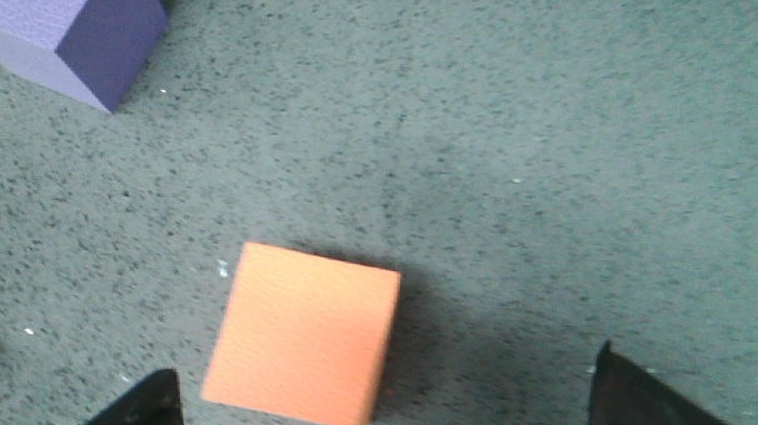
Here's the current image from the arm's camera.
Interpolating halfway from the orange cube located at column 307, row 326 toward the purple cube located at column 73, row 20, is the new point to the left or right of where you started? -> Left.
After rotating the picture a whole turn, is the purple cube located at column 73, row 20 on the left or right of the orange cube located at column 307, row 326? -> Left.
